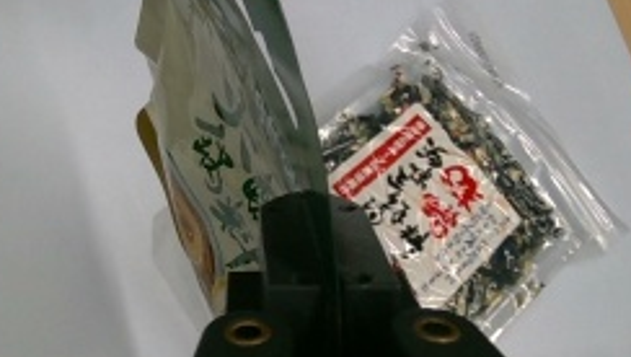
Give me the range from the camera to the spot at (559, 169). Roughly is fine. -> 38 cm
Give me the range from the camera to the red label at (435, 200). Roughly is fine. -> 34 cm
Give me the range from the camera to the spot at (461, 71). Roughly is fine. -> 38 cm
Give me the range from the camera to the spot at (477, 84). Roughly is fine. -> 38 cm
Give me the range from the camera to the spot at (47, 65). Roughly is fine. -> 31 cm
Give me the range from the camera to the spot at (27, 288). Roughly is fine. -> 28 cm
